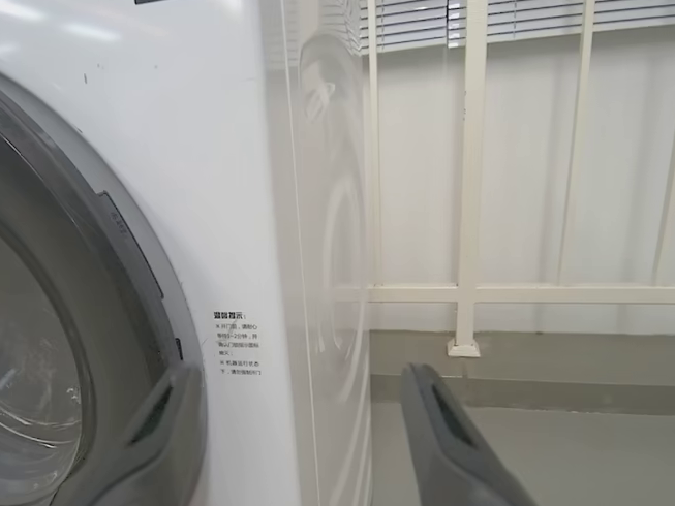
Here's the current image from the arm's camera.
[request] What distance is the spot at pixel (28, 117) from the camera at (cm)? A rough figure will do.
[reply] Approximately 30 cm.
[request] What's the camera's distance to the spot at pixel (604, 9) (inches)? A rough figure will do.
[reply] Approximately 48 in.
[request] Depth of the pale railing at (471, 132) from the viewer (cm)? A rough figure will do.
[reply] Approximately 122 cm.
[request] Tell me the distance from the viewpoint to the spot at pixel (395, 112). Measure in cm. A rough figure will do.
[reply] Approximately 136 cm.
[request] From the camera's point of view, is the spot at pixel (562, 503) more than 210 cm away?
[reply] No.
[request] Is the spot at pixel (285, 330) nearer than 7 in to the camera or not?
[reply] No.
